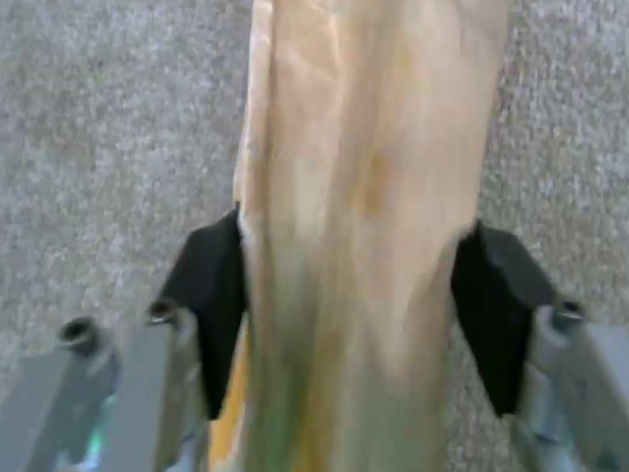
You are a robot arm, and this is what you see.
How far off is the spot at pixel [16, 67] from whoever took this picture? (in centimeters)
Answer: Depth: 18.8 centimeters.
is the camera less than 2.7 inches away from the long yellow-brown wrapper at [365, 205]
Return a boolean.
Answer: false
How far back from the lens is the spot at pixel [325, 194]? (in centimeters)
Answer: I'd estimate 13.5 centimeters.
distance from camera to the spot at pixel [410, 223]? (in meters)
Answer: The depth is 0.126 meters.
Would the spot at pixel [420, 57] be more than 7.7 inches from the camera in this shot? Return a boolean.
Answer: false
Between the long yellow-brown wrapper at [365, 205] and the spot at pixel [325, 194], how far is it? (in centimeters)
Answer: Straight line: 1.5 centimeters.
